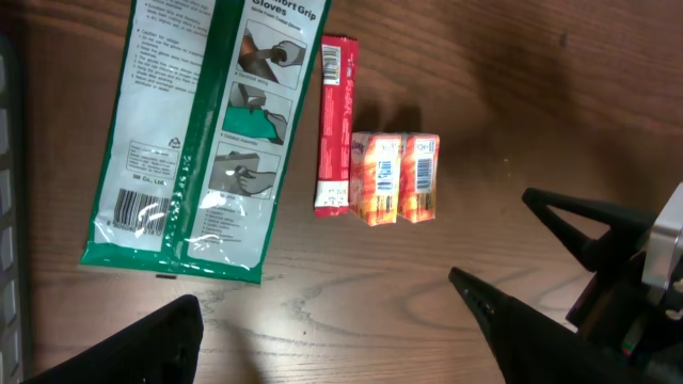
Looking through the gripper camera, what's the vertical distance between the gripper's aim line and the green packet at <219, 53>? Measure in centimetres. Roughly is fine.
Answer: Up: 5 centimeters.
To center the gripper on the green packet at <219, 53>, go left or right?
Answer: Left.
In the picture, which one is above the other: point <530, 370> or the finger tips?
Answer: The finger tips.
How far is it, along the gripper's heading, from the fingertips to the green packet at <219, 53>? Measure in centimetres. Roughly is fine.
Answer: Roughly 21 centimeters.
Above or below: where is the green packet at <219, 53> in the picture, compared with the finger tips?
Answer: Above.
